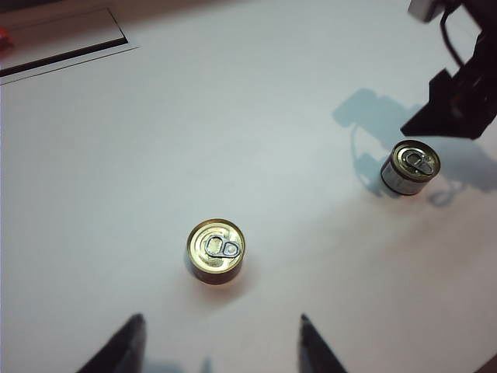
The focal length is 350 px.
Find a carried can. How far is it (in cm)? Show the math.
Pixel: (411, 165)
Endpoints: (389, 187), (429, 147)
Size in the image = sqrt((429 - 389)^2 + (187 - 147)^2) = 57 px
Real size ≈ 6.4 cm
Distance = focal length * real size / size in the image = 350 * 6.4 / 57 = 39.3 cm
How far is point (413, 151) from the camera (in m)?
0.404
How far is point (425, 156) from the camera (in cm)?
40.2
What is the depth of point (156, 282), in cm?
34.1
